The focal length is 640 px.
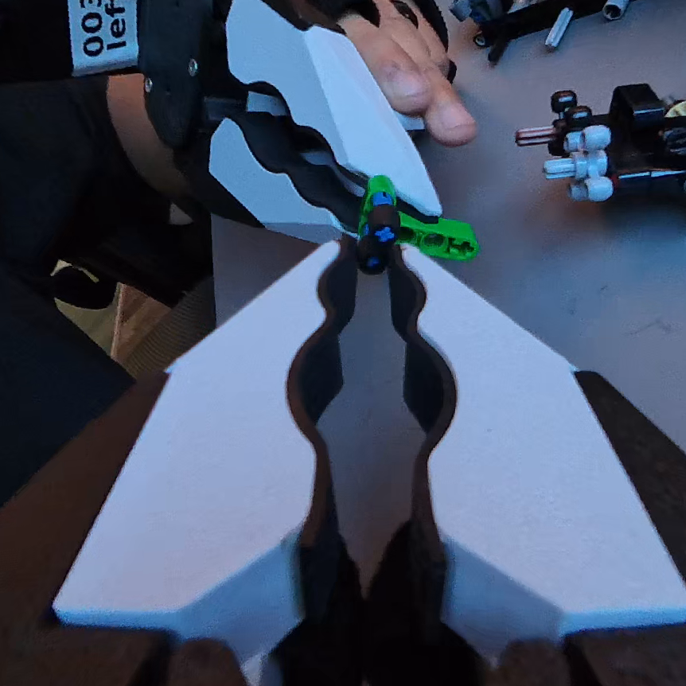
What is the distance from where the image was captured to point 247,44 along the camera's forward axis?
7.69 inches

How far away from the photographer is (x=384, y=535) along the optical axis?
0.189 meters

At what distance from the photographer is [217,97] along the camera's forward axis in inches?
8.93

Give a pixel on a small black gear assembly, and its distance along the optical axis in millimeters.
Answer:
(648, 150), 159 millimeters

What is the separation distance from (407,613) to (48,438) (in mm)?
209

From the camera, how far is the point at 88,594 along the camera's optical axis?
6.8 cm

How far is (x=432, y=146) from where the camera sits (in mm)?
277

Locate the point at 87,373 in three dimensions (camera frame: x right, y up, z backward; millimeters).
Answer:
(-134, -15, -349)

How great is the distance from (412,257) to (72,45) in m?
0.177

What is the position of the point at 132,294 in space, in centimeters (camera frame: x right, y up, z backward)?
(-36.2, 8.8, -113.9)

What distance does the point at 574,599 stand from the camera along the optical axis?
6.5cm

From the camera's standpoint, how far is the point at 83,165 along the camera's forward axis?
41.6 centimetres

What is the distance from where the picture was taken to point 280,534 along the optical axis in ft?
0.238

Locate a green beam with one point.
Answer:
(429,231)
